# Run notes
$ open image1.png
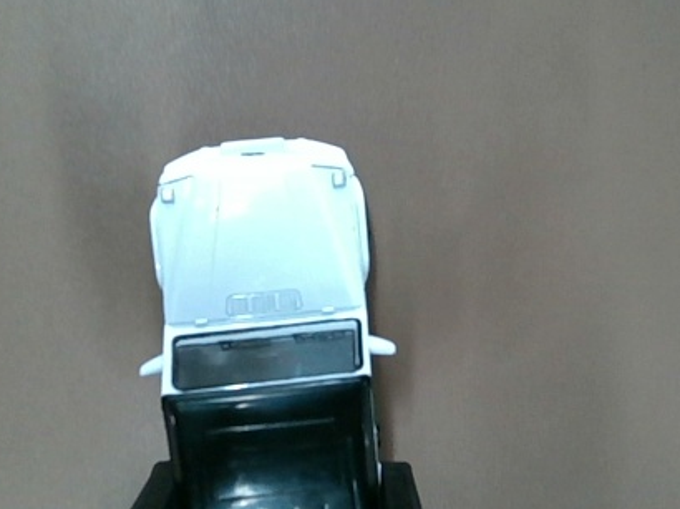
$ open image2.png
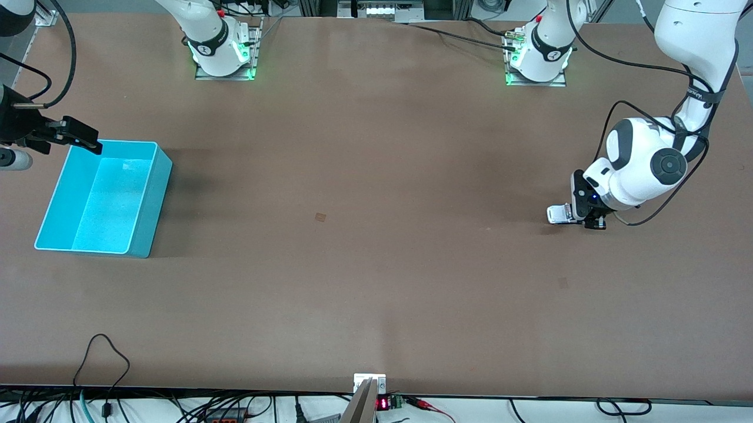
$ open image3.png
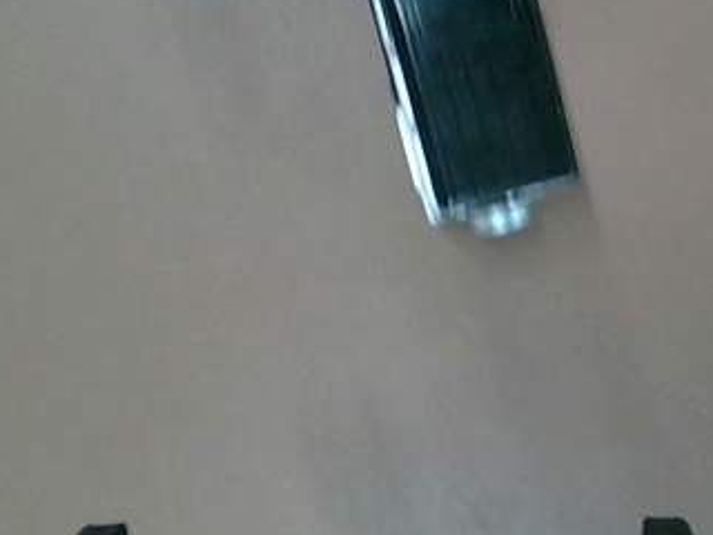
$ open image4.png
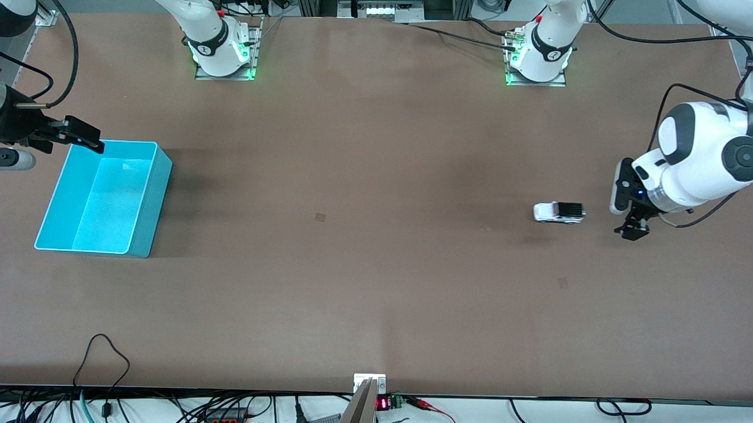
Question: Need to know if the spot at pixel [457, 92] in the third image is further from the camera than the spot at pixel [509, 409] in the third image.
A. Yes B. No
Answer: B

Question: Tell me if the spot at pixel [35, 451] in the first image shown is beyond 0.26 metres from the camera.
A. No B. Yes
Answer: A

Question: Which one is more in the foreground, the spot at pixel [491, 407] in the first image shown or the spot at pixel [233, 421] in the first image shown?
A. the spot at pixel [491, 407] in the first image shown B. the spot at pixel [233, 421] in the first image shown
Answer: B

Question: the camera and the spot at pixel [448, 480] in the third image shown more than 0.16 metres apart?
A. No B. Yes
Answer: B

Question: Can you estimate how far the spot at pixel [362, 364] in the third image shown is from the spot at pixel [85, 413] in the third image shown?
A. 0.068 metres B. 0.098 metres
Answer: B

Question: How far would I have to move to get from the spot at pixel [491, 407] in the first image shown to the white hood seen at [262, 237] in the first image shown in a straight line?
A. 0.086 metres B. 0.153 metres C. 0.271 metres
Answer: A

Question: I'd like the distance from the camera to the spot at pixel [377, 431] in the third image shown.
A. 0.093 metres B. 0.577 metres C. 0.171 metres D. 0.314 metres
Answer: D

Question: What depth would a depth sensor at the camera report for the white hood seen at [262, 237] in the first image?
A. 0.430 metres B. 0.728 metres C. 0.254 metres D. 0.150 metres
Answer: D

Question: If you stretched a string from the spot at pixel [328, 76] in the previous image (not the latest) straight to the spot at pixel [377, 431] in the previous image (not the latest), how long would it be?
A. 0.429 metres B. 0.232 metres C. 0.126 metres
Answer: C

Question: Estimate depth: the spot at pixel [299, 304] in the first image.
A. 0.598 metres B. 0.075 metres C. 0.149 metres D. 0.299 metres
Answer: C

